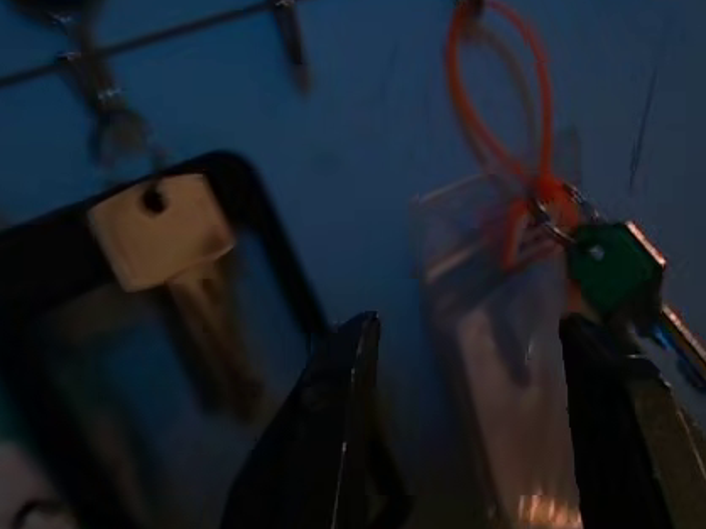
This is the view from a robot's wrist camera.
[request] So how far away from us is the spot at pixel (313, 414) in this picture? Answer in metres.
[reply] 0.085
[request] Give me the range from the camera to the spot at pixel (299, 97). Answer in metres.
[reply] 0.148
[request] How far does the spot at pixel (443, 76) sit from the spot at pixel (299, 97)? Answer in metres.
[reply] 0.035
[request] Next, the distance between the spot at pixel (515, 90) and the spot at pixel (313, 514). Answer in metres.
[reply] 0.122
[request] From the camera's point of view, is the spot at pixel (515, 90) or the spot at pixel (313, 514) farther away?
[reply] spot at pixel (515, 90)
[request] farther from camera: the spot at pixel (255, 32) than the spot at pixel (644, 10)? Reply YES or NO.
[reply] NO
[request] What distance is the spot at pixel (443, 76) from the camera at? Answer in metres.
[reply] 0.157
